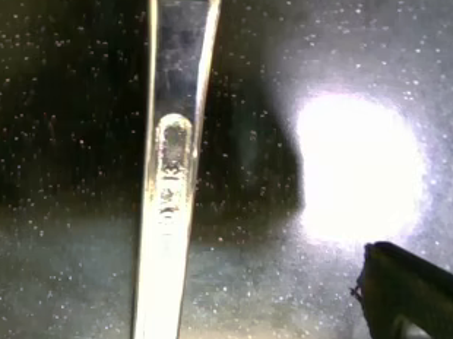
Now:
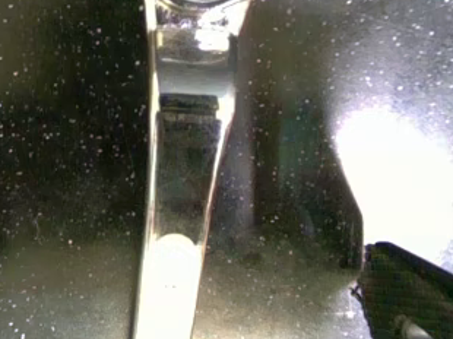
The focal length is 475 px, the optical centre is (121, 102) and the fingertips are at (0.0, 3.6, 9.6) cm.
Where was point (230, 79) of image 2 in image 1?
out of view
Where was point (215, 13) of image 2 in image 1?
out of view
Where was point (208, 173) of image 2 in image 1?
[200, 55]
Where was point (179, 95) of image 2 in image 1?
out of view
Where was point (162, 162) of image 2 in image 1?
[162, 46]
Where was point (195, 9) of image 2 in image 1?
out of view
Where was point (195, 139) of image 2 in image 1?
[188, 22]
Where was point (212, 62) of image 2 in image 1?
out of view
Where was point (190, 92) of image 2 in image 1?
out of view
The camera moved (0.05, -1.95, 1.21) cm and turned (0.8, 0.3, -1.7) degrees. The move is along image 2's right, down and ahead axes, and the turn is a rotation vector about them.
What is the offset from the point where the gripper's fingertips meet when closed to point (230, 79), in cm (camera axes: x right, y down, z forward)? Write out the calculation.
Same point in image 1: out of view, so can't triangulate
Estimated depth ≈ 8.2 cm
Right of the camera = (x - centre x) × depth / focal length = (230 - 121) × 8.2 / 475 = 1.9 cm
Down from the camera = (y - centre y) × depth / focal length = (79 - 102) × 8.2 / 475 = -0.4 cm
Offset = (right, down, depth) - fingertips = (1.9, -0.4, 8.2) - (0.0, 3.6, 9.6) = (1.9, -4.0, -1.4) cm
Between the fingers? no
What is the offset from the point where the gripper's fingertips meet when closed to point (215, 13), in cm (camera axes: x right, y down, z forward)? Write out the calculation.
Same point in image 1: out of view, so can't triangulate
Estimated depth ≈ 8.2 cm
Right of the camera = (x - centre x) × depth / focal length = (215 - 121) × 8.2 / 475 = 1.6 cm
Down from the camera = (y - centre y) × depth / focal length = (13 - 102) × 8.2 / 475 = -1.5 cm
Offset = (right, down, depth) - fingertips = (1.6, -1.5, 8.2) - (0.0, 3.6, 9.6) = (1.6, -5.1, -1.4) cm
Between the fingers? no
